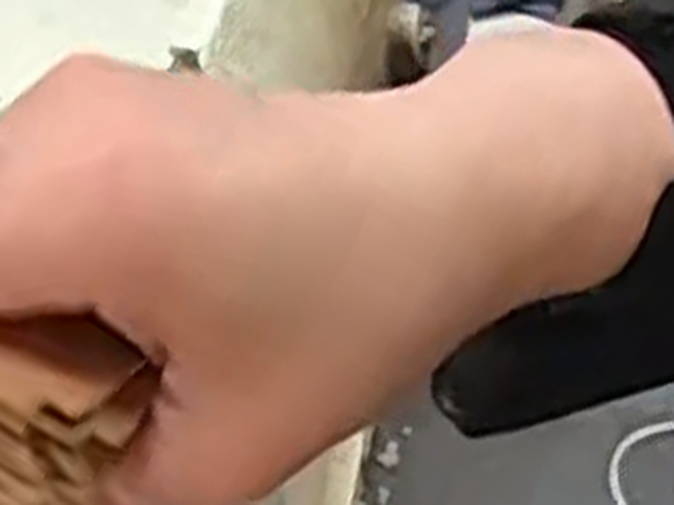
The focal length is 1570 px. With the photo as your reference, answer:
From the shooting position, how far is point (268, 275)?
0.250 metres

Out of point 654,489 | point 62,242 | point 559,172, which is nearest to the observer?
point 62,242

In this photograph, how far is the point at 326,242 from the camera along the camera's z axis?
0.257m

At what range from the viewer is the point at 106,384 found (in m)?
0.250

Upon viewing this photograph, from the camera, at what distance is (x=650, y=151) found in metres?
0.274

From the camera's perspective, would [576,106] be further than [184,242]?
Yes

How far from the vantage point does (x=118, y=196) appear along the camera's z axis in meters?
0.239

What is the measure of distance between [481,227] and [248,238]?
0.045 meters

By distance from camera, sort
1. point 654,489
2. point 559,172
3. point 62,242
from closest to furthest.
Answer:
point 62,242 → point 559,172 → point 654,489

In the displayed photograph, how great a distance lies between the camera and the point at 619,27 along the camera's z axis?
29.3 cm

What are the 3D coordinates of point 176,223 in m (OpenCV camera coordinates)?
(-0.025, -0.004, 0.243)

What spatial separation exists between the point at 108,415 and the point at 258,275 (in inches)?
1.24

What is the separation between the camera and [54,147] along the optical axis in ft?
0.797

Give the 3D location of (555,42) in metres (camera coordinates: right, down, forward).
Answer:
(0.041, -0.039, 0.289)

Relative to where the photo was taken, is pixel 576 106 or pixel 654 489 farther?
pixel 654 489

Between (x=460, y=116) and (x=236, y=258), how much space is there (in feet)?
0.183

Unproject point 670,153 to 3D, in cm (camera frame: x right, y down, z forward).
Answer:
(5.9, -1.7, 27.4)

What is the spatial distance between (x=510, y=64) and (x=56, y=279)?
0.094m

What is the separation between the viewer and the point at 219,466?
0.263 m

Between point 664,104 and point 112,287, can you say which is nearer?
point 112,287

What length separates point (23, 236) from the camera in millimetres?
237

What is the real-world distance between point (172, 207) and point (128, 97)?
0.98 inches

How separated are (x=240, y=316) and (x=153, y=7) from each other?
18.5 centimetres
